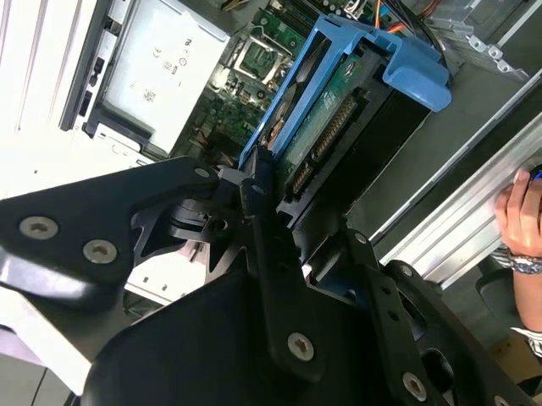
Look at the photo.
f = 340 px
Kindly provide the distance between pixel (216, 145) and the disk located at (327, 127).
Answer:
30.4 centimetres
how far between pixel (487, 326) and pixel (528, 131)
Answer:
199.3 centimetres
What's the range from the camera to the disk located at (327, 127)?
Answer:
12.1 centimetres
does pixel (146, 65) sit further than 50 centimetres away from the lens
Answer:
No
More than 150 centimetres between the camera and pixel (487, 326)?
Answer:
Yes
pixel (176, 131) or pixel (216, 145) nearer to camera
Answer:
Pixel (176, 131)
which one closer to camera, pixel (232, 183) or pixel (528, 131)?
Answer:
Pixel (232, 183)
